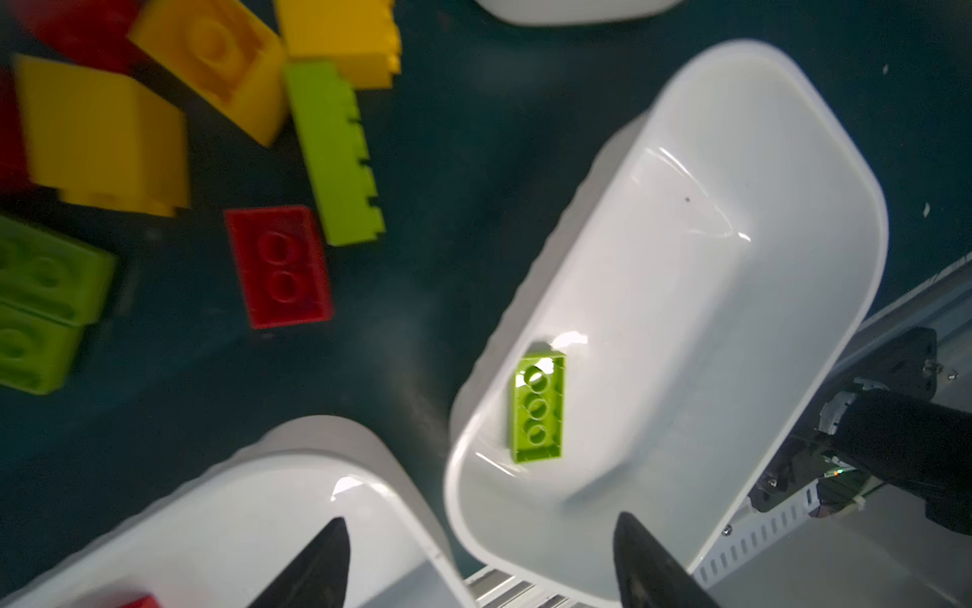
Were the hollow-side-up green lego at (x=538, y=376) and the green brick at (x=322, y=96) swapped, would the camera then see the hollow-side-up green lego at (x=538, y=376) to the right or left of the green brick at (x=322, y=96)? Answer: left
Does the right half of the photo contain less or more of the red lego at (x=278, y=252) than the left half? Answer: less
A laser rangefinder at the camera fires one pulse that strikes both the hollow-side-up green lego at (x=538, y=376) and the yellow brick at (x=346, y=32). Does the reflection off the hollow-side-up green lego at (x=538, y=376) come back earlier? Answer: no
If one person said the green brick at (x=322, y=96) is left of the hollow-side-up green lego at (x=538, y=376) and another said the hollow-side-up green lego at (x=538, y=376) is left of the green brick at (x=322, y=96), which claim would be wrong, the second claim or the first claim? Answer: the second claim
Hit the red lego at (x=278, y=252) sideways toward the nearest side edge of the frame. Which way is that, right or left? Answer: left
